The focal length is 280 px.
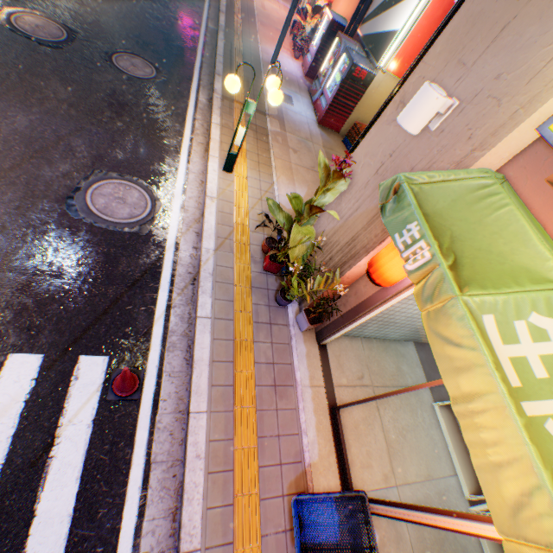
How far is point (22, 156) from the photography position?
4777mm

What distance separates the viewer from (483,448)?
159 cm

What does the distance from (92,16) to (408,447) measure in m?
13.1

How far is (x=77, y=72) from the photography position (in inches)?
253

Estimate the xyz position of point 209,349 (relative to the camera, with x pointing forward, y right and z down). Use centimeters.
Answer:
(422, -102, 111)

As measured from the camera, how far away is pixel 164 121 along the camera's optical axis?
683 centimetres

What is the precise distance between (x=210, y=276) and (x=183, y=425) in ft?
7.63

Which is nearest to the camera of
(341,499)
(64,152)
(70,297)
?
(341,499)

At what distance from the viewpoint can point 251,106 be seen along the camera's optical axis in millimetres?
5266

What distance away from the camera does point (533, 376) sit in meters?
1.70

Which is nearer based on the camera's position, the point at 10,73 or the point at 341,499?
the point at 341,499

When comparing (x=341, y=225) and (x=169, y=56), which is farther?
(x=169, y=56)

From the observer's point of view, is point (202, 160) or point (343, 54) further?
point (343, 54)

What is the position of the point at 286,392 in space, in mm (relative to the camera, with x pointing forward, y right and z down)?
(4379, 157, 1841)

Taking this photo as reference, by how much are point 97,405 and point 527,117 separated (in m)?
5.38

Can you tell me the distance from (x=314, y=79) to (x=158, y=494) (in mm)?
14224

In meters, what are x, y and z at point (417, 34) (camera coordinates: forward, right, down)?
(7.77, 3.97, -6.81)

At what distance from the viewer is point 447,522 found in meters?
2.63

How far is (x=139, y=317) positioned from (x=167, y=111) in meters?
5.68

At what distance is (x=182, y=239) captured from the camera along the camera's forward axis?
5.27 meters

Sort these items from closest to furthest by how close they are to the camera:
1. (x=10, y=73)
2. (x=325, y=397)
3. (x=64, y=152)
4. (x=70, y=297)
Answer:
(x=70, y=297) → (x=325, y=397) → (x=64, y=152) → (x=10, y=73)

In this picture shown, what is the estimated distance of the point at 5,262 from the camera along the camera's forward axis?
3869mm

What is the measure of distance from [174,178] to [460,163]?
527 centimetres
